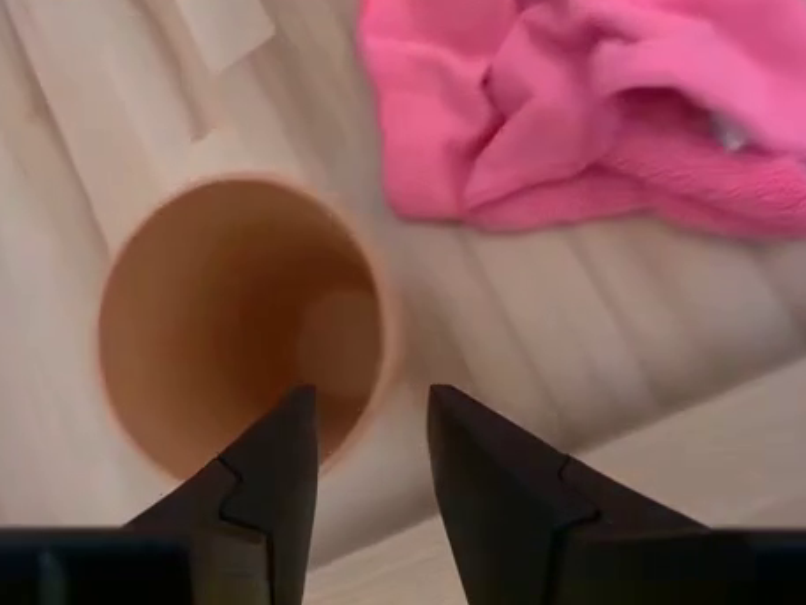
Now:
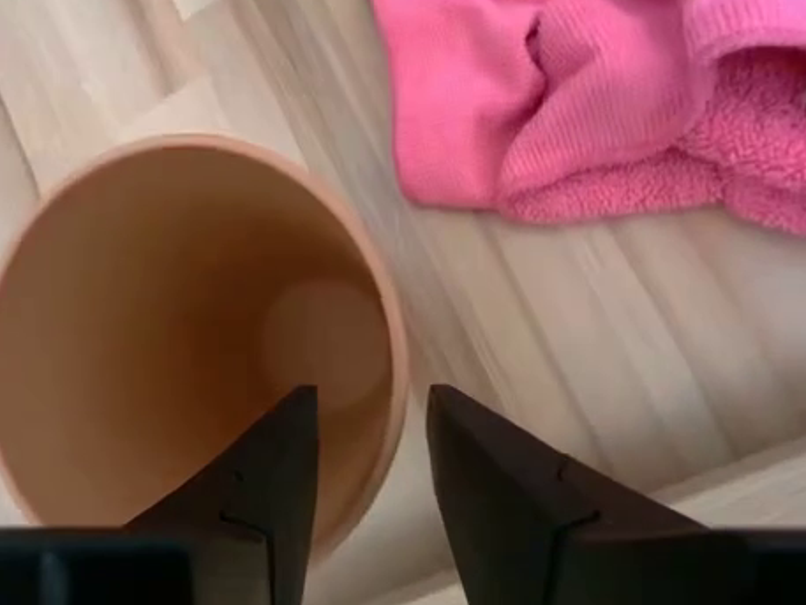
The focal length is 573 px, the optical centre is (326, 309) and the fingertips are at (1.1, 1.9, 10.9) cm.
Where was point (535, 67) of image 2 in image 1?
[490, 106]
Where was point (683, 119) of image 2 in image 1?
[600, 141]
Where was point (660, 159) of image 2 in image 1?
[592, 175]
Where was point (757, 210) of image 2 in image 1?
[674, 213]
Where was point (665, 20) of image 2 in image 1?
[584, 68]
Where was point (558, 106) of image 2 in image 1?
[506, 135]
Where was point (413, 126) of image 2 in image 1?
[397, 154]
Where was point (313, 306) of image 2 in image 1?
[329, 310]
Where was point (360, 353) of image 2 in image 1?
[364, 347]
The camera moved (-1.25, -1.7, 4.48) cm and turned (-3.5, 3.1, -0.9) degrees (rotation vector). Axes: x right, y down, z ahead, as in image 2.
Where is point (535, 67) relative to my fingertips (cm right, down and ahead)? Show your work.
In image 1: (490, 106)
Lens distortion: small
With the camera's turn undone = (490, 106) rotated by (3.5, -3.1, 0.9) degrees = (464, 71)
Parallax in x = 464 − 535 = -71 px
Pixels from centre = 464 − 326 = 138 px
Depth = (focal length × move right − pixels from centre × move ahead) ÷ parallax = (573 × (-1.25) − 138 × 4.48) ÷ (-71) = (-716.25 − 618.24) ÷ (-71) = -1334.49 ÷ (-71) = 18.8 cm
Right of the camera = (x − centre x) × depth ÷ focal length = (535 − 326) × 18.8 ÷ 573 = 6.9 cm
Down from the camera = (y − centre y) × depth ÷ focal length = (67 − 309) × 18.8 ÷ 573 = -7.9 cm
Offset = (right, down, depth) − fingertips = (6.9, -7.9, 18.8) − (1.1, 1.9, 10.9) = (5.8, -9.8, 7.9) cm
Would the fingertips close on that exact spot? no
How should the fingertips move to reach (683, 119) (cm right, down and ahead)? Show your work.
In image 1: (600, 141)
Lens distortion: small
With the camera's turn undone = (600, 141) rotated by (3.5, -3.1, 0.9) degrees = (571, 111)
Parallax in x = 571 − 683 = -112 px
Pixels from centre = 571 − 326 = 245 px
Depth = (focal length × move right − pixels from centre × move ahead) ÷ parallax = (573 × (-1.25) − 245 × 4.48) ÷ (-112) = (-716.25 − 1097.6) ÷ (-112) = -1813.85 ÷ (-112) = 16.2 cm
Right of the camera = (x − centre x) × depth ÷ focal length = (683 − 326) × 16.2 ÷ 573 = 10.1 cm
Down from the camera = (y − centre y) × depth ÷ focal length = (119 − 309) × 16.2 ÷ 573 = -5.4 cm
Offset = (right, down, depth) − fingertips = (10.1, -5.4, 16.2) − (1.1, 1.9, 10.9) = (9.0, -7.3, 5.3) cm
Would the fingertips close on that exact spot? no
